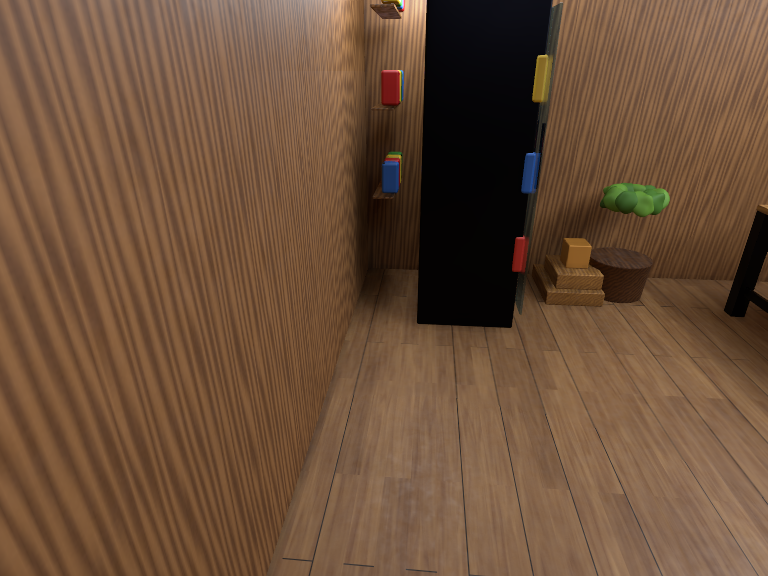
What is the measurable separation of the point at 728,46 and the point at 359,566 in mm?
4276

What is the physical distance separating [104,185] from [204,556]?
989 millimetres

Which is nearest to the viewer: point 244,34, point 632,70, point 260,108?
point 244,34

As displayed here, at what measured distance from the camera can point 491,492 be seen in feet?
6.998

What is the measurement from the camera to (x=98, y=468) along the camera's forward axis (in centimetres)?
82.6

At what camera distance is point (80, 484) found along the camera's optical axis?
0.783 meters

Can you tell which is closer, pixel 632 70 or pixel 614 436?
pixel 614 436

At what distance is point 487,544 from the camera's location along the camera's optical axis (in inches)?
74.76

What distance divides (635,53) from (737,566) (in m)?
3.419

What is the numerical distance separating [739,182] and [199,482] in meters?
4.570

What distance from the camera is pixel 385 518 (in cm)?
201.0

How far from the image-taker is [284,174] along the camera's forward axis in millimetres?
1821

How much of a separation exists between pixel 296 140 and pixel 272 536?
5.194ft

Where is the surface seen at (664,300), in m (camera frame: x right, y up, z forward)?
(2.312, -0.103, 3.907)

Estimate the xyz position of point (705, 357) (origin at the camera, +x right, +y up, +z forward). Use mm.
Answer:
(2123, -459, 3131)

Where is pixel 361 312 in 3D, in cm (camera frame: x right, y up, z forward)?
(-17.7, -19.3, 372.5)

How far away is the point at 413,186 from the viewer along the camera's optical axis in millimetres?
4193

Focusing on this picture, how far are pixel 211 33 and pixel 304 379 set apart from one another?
1.511m

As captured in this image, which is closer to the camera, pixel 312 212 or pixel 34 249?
pixel 34 249

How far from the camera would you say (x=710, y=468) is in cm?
225.8

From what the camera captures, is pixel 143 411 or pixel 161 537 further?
pixel 161 537

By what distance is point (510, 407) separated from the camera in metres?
2.671

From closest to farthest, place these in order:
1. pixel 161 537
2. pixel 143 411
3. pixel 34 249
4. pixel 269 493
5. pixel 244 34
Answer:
pixel 34 249 < pixel 143 411 < pixel 161 537 < pixel 244 34 < pixel 269 493
